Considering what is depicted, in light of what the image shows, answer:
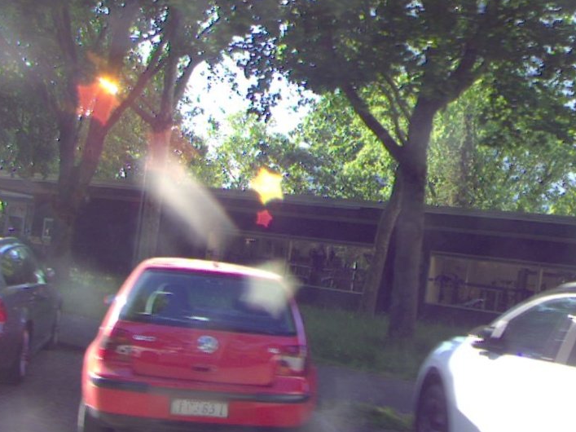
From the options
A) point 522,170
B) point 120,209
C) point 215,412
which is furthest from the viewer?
point 522,170

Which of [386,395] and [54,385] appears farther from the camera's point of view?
[386,395]

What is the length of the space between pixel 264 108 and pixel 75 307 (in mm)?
7886

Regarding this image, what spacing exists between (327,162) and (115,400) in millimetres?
55712

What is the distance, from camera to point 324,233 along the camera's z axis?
29508 mm

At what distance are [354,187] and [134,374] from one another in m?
56.7

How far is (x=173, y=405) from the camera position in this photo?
5460 mm

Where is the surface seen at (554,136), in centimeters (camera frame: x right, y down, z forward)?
(407, -117, 1209)

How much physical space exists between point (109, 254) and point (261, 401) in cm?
3076

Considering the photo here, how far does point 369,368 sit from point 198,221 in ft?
70.4

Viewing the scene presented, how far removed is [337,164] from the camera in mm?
61908

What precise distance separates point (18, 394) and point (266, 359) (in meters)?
3.41

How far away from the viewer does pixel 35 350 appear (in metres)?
9.38

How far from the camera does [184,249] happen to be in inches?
1326

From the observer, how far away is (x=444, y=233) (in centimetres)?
2682

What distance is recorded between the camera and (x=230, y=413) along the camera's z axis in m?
5.46

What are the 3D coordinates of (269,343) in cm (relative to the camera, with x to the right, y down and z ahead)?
(-13, 87, 567)

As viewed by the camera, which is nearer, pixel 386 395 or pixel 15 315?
pixel 15 315

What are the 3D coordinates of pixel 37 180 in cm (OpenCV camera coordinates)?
(-1044, -135, 3536)

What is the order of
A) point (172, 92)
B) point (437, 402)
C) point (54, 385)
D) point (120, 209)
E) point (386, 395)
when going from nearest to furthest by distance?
point (437, 402) → point (54, 385) → point (386, 395) → point (172, 92) → point (120, 209)

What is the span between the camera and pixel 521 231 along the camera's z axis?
23.4m

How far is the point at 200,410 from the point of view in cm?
545

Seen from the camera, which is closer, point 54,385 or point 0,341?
point 0,341
